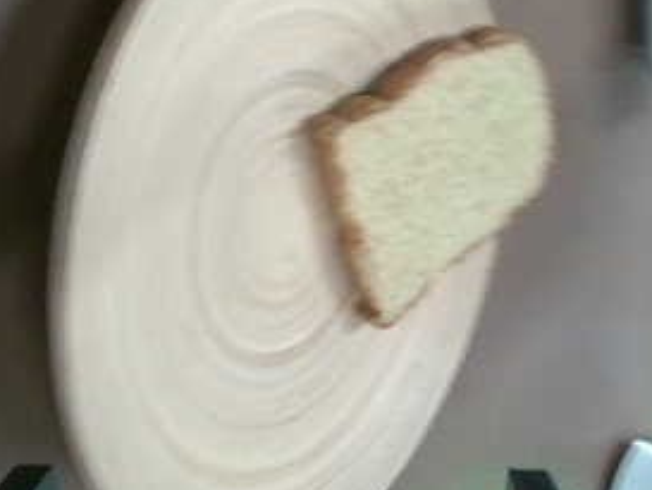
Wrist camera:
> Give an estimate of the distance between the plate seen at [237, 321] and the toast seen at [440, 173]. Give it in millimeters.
129
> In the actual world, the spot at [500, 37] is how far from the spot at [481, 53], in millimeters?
17
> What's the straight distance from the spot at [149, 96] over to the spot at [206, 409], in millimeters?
135
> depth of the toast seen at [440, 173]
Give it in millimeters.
453
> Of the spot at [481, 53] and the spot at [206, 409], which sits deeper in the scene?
spot at [481, 53]
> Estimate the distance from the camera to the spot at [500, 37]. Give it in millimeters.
453
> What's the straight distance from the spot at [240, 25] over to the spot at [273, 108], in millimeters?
49
